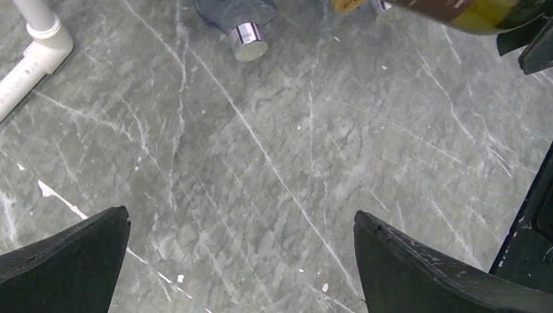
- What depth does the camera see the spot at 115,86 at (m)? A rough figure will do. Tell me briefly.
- The estimated depth of the spot at 115,86 from the camera is 0.43m.
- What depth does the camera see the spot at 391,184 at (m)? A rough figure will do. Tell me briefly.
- The estimated depth of the spot at 391,184 from the camera is 0.43m.
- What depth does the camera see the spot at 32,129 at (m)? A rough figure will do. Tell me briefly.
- The estimated depth of the spot at 32,129 from the camera is 0.40m.
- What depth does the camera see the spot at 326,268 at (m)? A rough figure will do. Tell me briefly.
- The estimated depth of the spot at 326,268 from the camera is 0.39m.
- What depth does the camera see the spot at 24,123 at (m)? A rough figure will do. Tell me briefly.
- The estimated depth of the spot at 24,123 from the camera is 0.40m.
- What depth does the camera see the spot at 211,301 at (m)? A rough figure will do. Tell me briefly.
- The estimated depth of the spot at 211,301 from the camera is 0.37m.
